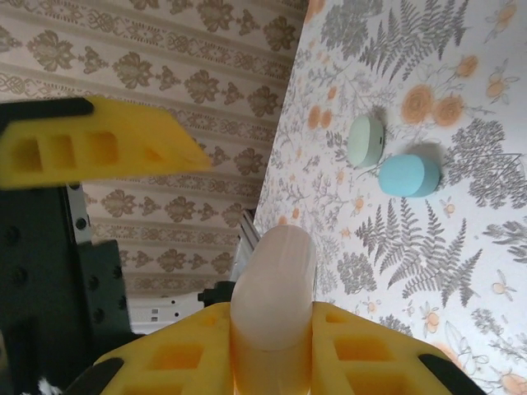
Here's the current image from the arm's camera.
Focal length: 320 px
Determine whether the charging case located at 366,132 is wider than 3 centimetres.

Yes.

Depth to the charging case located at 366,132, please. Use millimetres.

The depth is 361 millimetres.

